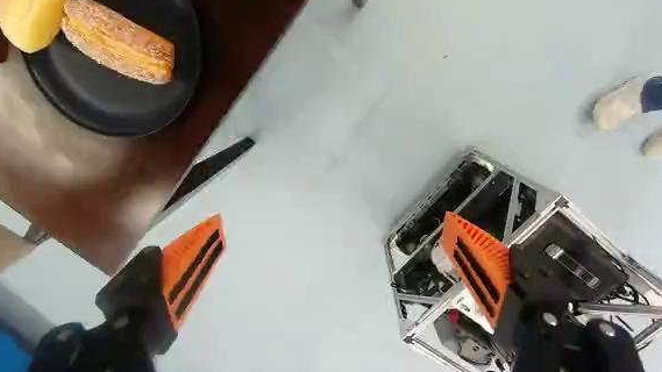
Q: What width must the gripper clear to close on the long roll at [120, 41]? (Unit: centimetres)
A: approx. 6.3 centimetres
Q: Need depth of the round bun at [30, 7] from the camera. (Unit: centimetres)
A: approx. 31.2 centimetres
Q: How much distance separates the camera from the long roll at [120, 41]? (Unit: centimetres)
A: approx. 31.9 centimetres
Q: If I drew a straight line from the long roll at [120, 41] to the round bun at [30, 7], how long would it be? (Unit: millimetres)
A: approx. 116 millimetres
